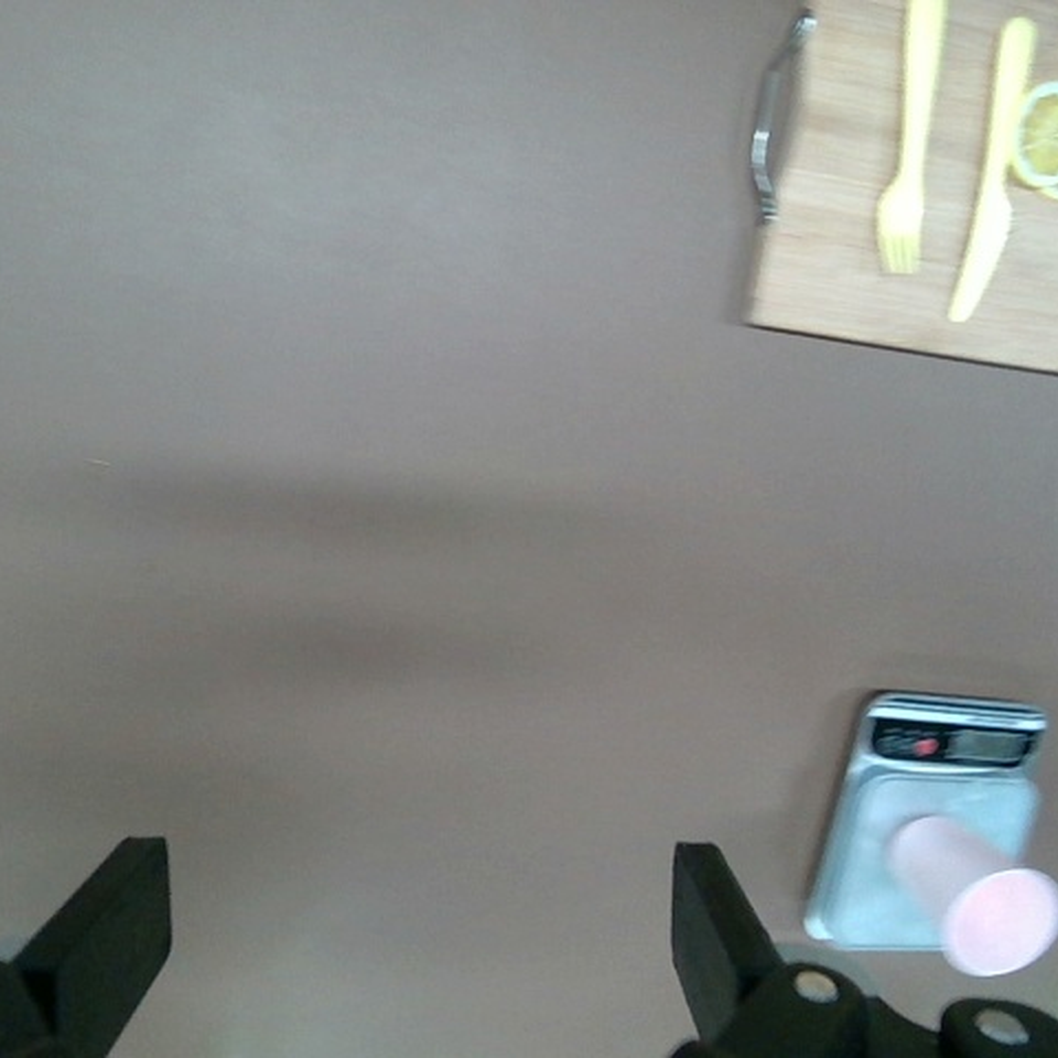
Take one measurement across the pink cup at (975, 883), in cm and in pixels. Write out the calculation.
Actual size: about 7.1 cm
Edge pixels: (941, 943), (995, 850)
Size in pixels = sqrt((995 - 941)^2 + (943 - 850)^2) = 108 px
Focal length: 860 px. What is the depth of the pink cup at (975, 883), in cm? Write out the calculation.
Depth = focal length * actual size / size in pixels = 860 * 7.1 / 108 = 56.5 cm
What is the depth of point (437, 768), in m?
0.596
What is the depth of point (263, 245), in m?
0.491
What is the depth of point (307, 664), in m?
0.562
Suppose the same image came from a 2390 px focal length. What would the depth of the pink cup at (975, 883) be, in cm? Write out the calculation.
Depth = focal length * actual size / size in pixels = 2390 * 7.1 / 108 = 157.1 cm
